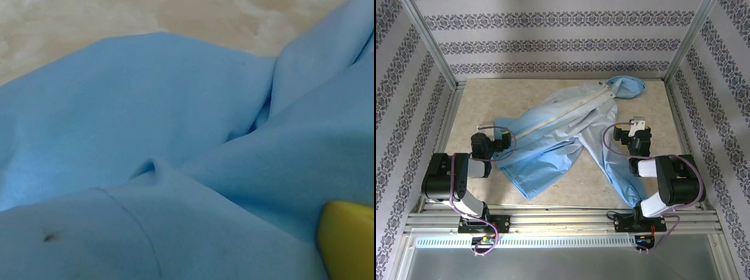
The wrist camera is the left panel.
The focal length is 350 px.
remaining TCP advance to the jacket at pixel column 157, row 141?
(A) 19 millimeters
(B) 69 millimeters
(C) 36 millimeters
B
